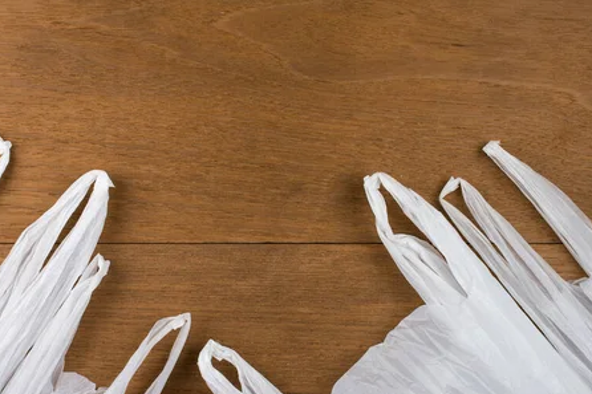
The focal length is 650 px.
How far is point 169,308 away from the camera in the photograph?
1.75 feet

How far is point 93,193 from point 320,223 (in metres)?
0.19

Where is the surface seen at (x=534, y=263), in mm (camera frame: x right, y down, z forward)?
(193, 54, 539)

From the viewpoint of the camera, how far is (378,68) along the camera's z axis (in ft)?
1.85

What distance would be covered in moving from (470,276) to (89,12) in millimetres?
382

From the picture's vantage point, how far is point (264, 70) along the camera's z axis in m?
0.56

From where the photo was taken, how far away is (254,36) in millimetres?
560

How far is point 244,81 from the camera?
1.82ft

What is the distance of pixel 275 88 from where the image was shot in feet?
1.82

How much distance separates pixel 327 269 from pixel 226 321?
93 millimetres

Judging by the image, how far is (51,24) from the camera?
1.80 ft

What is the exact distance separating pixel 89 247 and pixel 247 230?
128 millimetres

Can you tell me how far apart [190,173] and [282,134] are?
0.08 metres

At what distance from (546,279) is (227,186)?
269 mm

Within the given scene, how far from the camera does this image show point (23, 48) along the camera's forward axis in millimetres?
548

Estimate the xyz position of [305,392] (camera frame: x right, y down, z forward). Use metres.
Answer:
(0.01, 0.16, 0.53)

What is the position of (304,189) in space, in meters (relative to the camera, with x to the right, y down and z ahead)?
(0.01, -0.01, 0.55)

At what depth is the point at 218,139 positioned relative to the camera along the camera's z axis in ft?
1.80
